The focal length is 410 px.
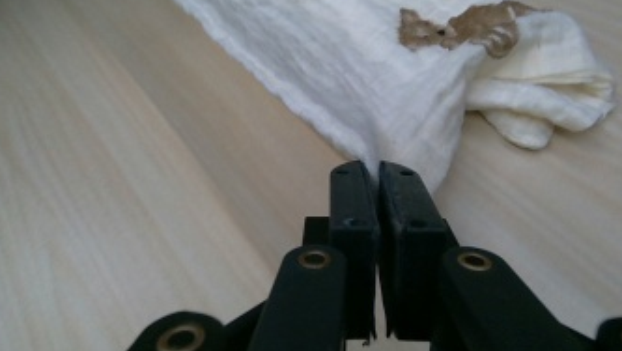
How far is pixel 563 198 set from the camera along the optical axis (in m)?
0.162

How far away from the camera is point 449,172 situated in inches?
6.81

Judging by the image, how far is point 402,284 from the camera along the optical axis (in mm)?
74

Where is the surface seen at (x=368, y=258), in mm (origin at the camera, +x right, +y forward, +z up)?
(11, 75, -15)

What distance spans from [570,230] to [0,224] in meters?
0.239

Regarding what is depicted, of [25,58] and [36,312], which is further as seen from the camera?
[25,58]

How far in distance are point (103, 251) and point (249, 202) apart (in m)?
0.062

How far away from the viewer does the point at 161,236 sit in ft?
0.565

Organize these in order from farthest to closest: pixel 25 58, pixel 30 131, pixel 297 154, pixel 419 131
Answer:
1. pixel 25 58
2. pixel 30 131
3. pixel 297 154
4. pixel 419 131

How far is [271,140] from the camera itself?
0.628 ft

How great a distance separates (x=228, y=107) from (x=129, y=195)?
61 millimetres

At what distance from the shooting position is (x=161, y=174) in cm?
18.8

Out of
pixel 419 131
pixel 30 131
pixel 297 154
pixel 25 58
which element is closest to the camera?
pixel 419 131

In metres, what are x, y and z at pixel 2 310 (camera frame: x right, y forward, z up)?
(-0.119, 0.163, -0.052)

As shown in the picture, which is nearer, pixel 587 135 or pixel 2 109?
pixel 587 135

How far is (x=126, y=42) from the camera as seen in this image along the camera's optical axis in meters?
0.237

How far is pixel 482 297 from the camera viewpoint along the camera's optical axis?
2.29 inches

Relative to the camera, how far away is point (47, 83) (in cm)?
22.6

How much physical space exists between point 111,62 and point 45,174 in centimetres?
7.2

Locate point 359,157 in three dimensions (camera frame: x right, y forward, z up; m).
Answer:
(0.014, 0.116, 0.005)

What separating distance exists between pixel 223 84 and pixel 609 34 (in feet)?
0.676
